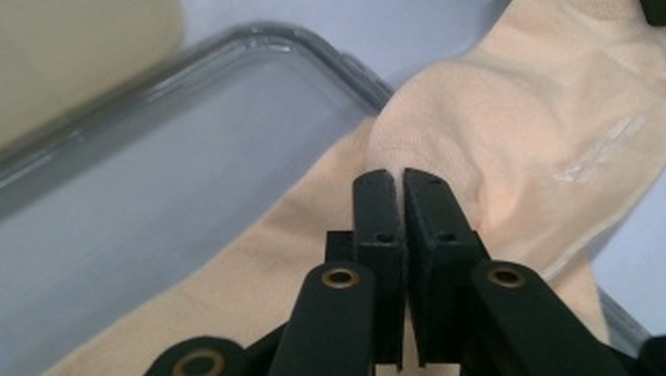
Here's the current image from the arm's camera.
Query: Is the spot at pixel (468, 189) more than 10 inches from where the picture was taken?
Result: nope
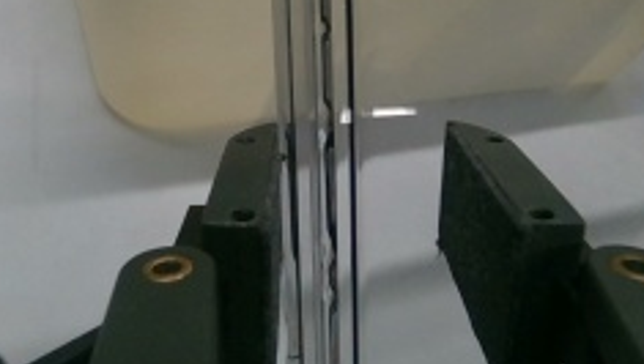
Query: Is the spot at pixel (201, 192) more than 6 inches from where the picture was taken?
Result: yep
